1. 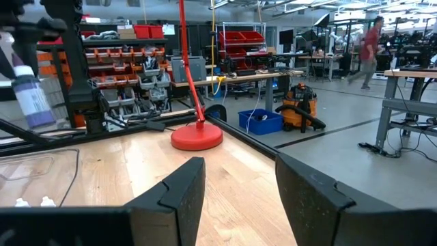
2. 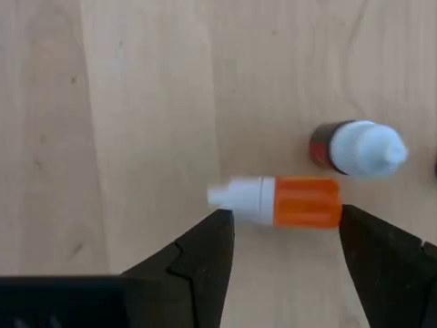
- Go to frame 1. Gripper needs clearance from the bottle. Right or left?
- right
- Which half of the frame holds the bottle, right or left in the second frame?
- right
